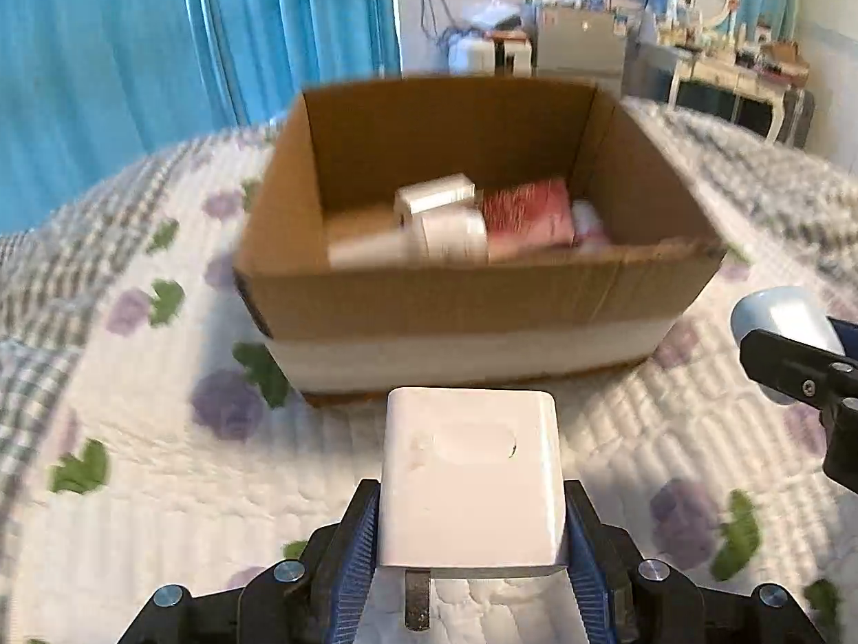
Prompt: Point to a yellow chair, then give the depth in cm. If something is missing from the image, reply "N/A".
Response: N/A

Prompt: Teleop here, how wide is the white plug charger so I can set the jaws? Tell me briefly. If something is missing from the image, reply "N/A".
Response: I'd estimate 4.3 centimeters.

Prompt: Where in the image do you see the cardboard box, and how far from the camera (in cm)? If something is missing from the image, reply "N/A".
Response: 471,317, 17.8 centimeters

